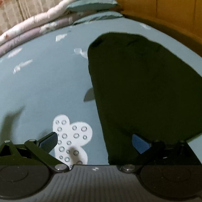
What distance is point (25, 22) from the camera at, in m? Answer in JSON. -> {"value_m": 0.644}
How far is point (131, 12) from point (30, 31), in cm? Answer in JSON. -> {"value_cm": 81.2}
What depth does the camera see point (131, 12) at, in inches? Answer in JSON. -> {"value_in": 24.5}
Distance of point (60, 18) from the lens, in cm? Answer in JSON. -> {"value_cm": 72.9}
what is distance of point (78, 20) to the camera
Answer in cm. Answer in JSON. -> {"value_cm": 73.1}
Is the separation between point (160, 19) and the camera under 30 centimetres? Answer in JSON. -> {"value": false}
